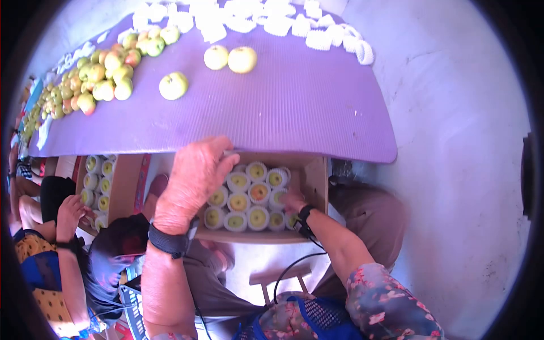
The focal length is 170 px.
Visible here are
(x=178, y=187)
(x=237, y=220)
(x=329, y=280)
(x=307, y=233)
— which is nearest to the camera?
(x=178, y=187)

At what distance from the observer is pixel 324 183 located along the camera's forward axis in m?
0.520

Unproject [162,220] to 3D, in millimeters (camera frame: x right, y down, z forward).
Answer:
(-132, 54, 179)

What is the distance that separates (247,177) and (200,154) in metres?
0.430

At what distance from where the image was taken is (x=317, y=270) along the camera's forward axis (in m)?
0.680

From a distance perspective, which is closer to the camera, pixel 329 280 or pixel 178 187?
pixel 178 187

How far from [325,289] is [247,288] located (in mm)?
408

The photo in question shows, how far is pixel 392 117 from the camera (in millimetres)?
382

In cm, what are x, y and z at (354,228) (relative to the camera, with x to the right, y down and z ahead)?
(19.3, 12.1, 35.3)

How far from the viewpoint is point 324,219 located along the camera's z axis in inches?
15.46

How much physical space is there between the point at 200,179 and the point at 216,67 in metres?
0.304

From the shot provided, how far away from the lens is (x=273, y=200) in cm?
62.3

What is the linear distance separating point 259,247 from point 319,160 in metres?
0.426

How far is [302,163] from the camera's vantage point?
0.664m

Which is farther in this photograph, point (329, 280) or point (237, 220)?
point (237, 220)

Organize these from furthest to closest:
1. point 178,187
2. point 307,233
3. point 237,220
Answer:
point 237,220
point 307,233
point 178,187

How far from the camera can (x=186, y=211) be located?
0.193 m

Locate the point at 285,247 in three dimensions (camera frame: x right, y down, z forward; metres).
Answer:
(0.064, 0.302, 0.693)

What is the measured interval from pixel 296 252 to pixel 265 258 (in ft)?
0.437

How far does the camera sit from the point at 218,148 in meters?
0.220

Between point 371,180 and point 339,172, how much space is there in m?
0.235

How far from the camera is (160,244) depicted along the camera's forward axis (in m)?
0.173
